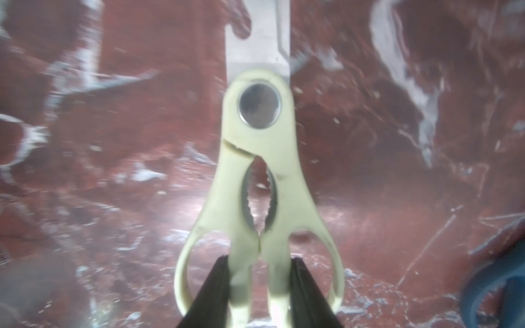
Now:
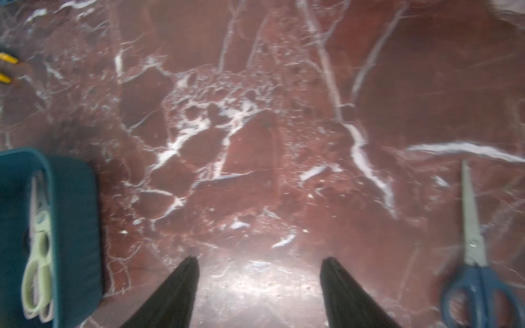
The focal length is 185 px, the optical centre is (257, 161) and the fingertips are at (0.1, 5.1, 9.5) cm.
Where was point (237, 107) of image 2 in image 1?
out of view
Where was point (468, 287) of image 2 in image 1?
[523, 278]
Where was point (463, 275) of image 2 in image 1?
[524, 261]
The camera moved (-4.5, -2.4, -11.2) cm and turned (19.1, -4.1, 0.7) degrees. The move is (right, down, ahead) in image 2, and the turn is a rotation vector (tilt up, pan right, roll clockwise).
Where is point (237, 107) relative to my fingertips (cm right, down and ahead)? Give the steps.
Same point in image 1: out of view, so can't triangulate
Depth ≈ 25.1 cm
Right of the camera ≈ -2.7 cm
Down from the camera ≈ -6.9 cm
Offset = (right, down, depth) - fingertips = (-2.7, -6.9, 25.1) - (0.1, 5.1, 9.5) = (-2.8, -12.0, 15.6) cm
Between the fingers? no
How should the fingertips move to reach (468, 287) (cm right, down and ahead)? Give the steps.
Same point in image 1: (523, 278)
Lens distortion: small
Corrected for the turn = (523, 278) rotated by (-19.1, 4.1, -0.7) degrees = (694, 419)
Shift in x = 694 - 468 = 226 px
Pixels from centre = 694 - 257 = 437 px
Depth = (focal length × move right - pixels from centre × move ahead) / shift = (185 × (-4.5) - 437 × (-11.2)) / 226 = (-832.5 - (-4894.4)) / 226 = 4061.9 / 226 = 18.0 cm
Right of the camera ≈ 20.6 cm
Down from the camera ≈ 11.5 cm
Offset = (right, down, depth) - fingertips = (20.6, 11.5, 18.0) - (0.1, 5.1, 9.5) = (20.5, 6.4, 8.5) cm
Between the fingers? no
